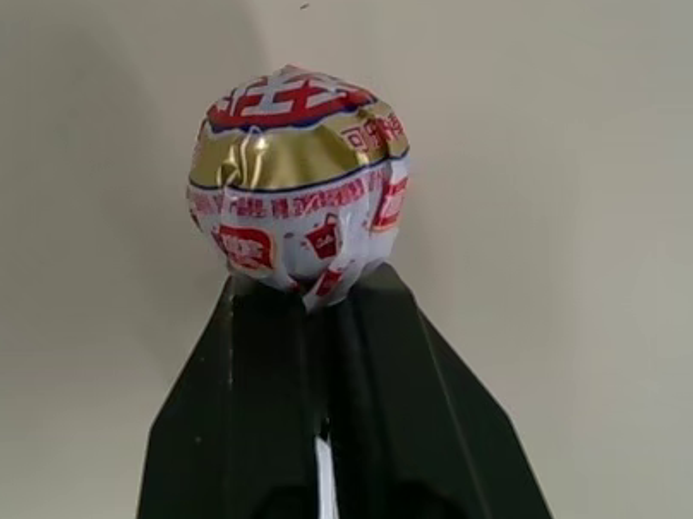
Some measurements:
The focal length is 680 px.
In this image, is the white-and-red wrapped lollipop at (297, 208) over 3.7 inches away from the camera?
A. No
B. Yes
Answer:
A.
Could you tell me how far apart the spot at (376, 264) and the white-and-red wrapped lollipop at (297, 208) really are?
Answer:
0.5 inches.
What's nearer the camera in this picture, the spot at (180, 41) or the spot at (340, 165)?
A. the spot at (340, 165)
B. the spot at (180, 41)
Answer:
A.
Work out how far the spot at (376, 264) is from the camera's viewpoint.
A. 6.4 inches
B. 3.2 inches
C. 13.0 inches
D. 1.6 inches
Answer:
B.
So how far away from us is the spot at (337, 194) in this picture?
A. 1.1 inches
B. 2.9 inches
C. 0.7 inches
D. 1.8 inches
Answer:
B.
